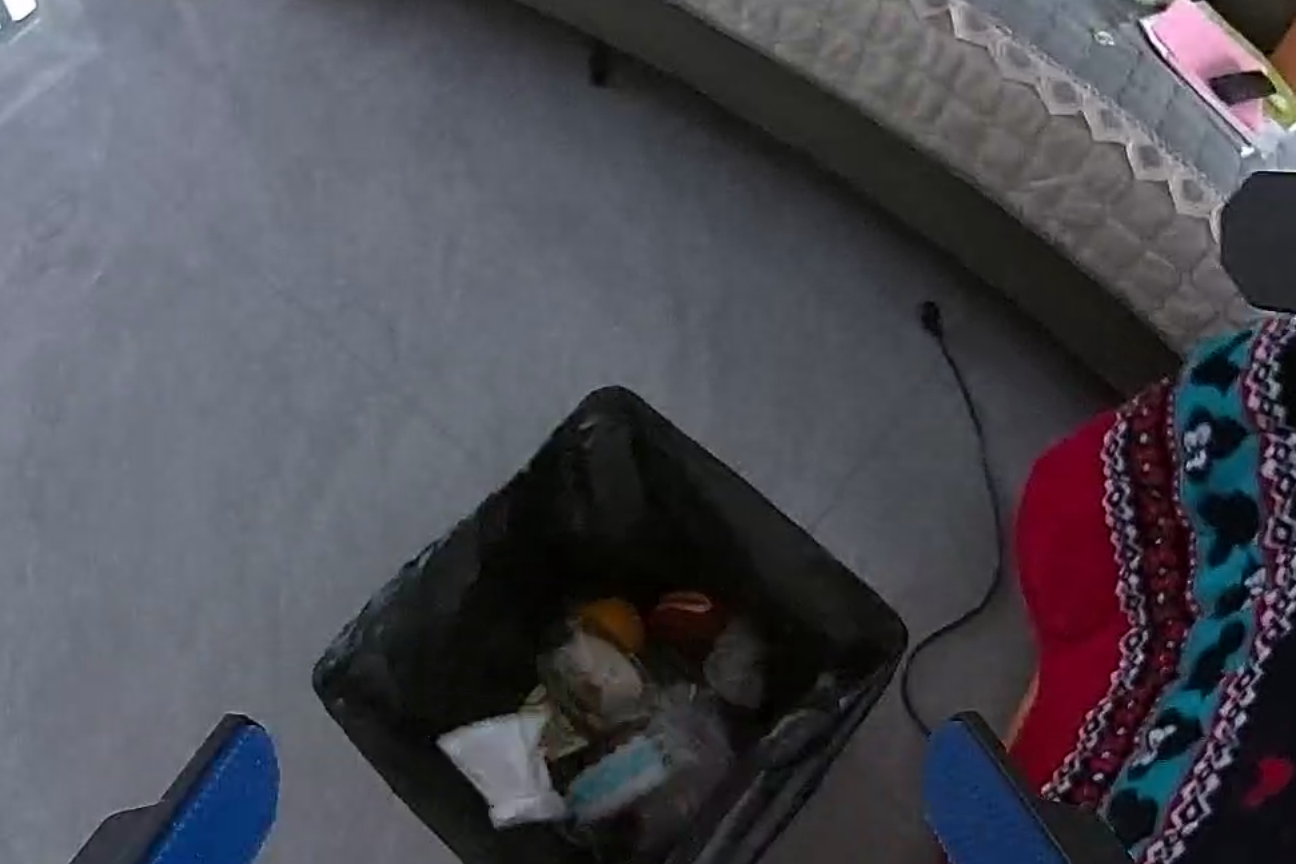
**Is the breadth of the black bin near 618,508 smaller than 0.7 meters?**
yep

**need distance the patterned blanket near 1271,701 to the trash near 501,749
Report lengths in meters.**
Best guess: 0.593 meters.

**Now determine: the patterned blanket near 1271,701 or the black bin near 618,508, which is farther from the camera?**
The black bin, I'd say.

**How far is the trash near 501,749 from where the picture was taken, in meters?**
Looks like 0.693 meters.

